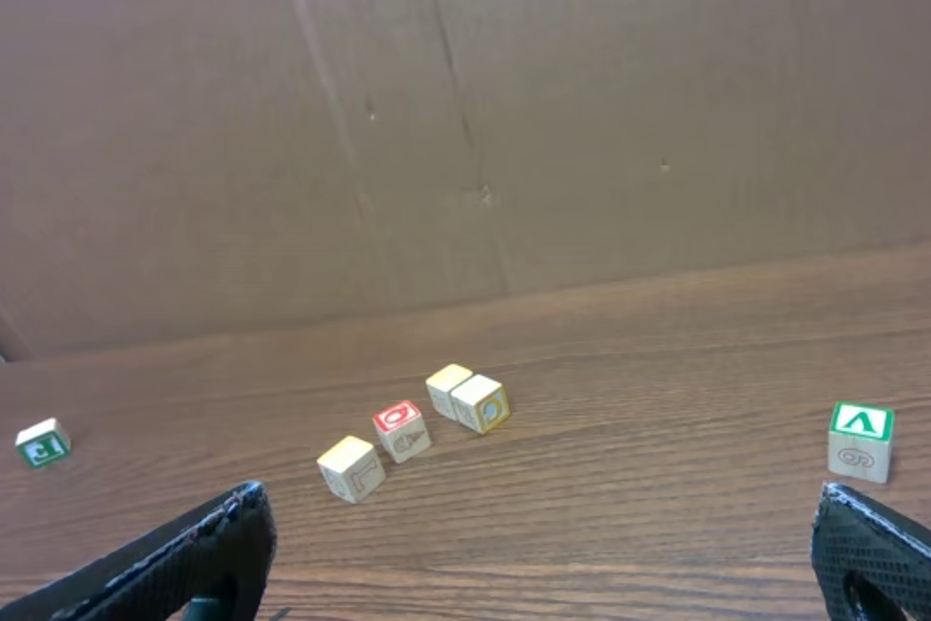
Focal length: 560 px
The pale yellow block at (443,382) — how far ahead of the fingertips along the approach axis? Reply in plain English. Counting only the direction the gripper points, the pale yellow block at (443,382) is ahead of the jaw tips by 31.6 cm.
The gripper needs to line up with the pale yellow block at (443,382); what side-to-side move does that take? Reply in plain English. I need to move sideways to line up with the pale yellow block at (443,382), and the move is 8.0 cm to the left.
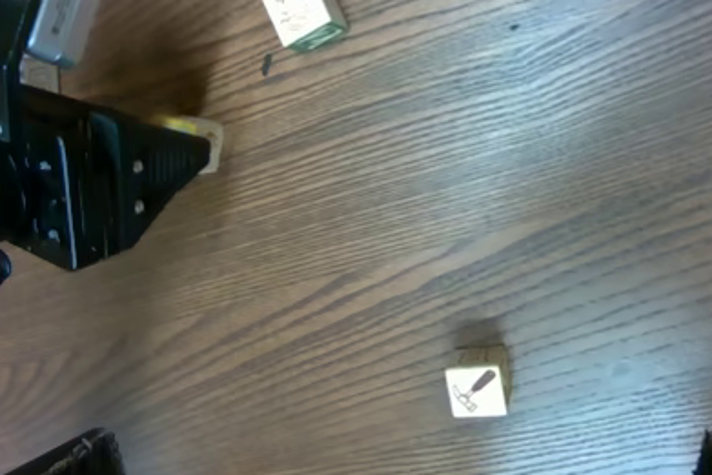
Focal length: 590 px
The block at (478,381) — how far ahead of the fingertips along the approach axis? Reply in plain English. Counting only the direction the gripper points, the block at (478,381) is ahead of the jaw tips by 19.2 cm.
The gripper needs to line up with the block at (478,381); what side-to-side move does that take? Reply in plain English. I need to move sideways to line up with the block at (478,381), and the move is 3.8 cm to the right.
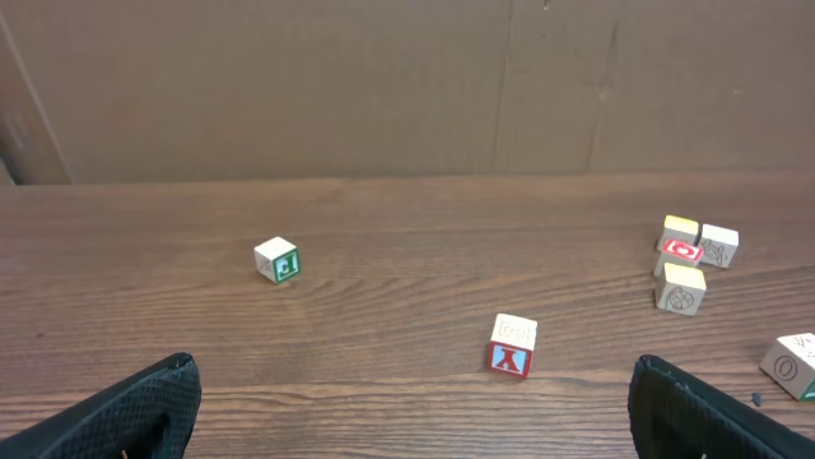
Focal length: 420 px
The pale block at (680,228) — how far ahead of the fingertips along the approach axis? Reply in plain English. Counting only the direction the gripper points, the pale block at (680,228) is ahead of the jaw tips by 31.1 cm.
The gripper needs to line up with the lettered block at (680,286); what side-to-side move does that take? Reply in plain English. I need to move sideways to line up with the lettered block at (680,286), and the move is 22.9 cm to the right.
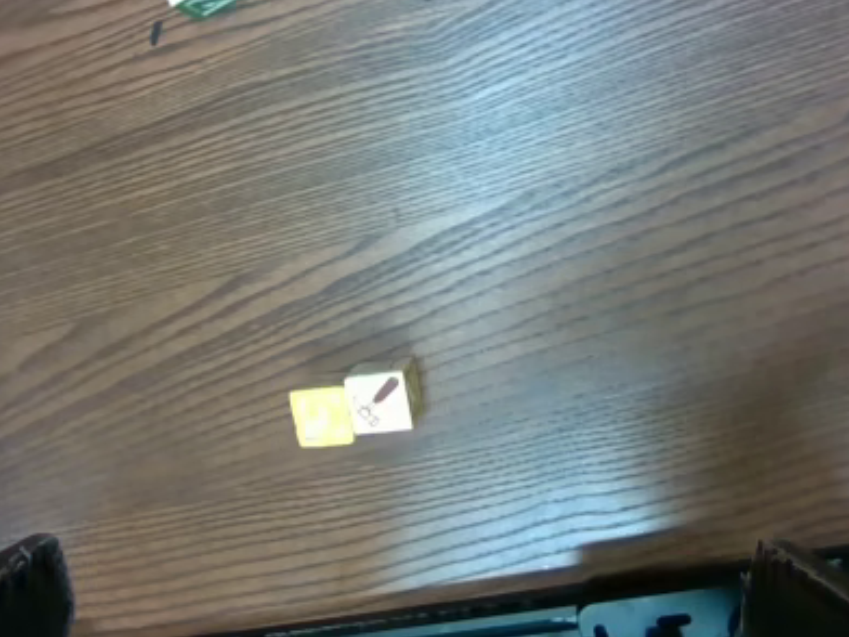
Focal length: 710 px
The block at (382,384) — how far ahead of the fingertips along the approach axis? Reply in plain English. Counting only the direction the gripper points, the block at (382,384) is ahead of the jaw tips by 22.6 cm.
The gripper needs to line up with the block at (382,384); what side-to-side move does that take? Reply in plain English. I need to move sideways to line up with the block at (382,384), and the move is 1.2 cm to the left.
